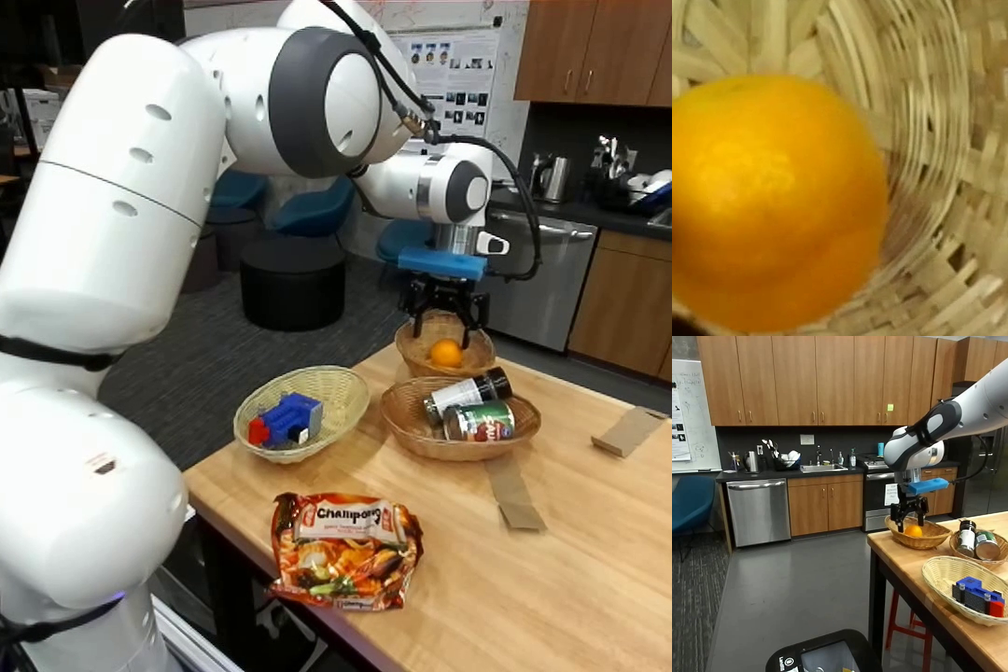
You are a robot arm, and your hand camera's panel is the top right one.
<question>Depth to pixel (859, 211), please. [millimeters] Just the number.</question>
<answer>162</answer>
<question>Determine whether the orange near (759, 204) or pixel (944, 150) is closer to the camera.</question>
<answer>orange near (759, 204)</answer>
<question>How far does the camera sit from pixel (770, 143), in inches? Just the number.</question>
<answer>6.0</answer>
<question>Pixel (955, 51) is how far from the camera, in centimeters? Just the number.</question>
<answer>19.6</answer>
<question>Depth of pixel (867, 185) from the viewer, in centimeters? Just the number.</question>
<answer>16.4</answer>
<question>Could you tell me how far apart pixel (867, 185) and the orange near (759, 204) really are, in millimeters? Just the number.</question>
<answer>25</answer>
